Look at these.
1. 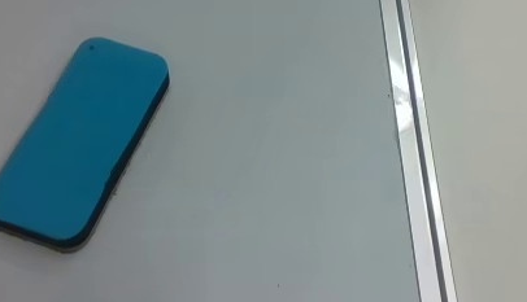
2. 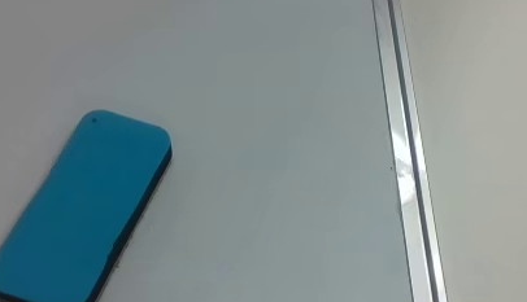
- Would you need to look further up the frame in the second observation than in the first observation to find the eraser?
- No.
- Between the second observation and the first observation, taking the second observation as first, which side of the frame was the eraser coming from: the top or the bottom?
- The bottom.
